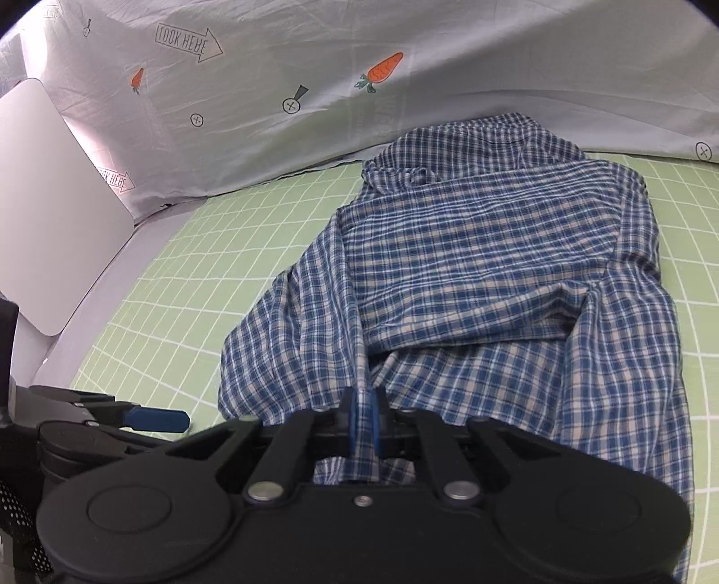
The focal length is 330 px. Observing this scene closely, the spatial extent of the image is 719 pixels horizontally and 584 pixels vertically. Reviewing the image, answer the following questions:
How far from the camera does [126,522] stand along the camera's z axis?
0.036 metres

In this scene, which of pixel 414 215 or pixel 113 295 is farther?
pixel 113 295

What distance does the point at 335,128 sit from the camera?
0.419 metres

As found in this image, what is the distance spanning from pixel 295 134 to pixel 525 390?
0.455 m

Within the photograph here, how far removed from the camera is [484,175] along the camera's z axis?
260mm

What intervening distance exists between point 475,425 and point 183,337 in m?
0.326

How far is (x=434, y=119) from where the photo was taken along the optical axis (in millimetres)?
379

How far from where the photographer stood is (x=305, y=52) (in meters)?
0.332

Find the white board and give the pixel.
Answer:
(49, 215)

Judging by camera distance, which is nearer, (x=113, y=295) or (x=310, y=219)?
(x=310, y=219)

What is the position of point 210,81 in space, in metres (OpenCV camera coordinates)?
(-0.241, -0.356, 0.381)

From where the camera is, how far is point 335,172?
0.449 metres

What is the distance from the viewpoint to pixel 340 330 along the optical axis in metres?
0.196

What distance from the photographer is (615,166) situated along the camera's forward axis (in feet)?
0.708

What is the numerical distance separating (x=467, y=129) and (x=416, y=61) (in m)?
0.113

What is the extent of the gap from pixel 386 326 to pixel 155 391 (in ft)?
0.819

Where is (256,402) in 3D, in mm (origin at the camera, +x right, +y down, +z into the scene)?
(-68, 55, 192)

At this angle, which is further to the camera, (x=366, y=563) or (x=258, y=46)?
(x=258, y=46)
